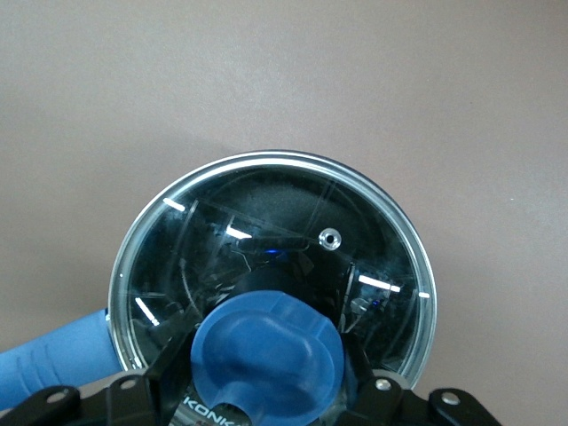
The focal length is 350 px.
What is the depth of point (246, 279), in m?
0.155
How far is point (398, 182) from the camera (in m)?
0.264
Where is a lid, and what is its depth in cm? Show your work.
Location: (295, 224)
Edge pixels: (118, 254), (431, 273)
Apparent size = sqrt((431 - 118)^2 + (273 - 254)^2) = 314 px
Actual size ≈ 16.0 cm
Distance from the camera = focal length * actual size / apparent size = 350 * 16.0 / 314 = 17.8 cm
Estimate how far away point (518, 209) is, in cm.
26.9
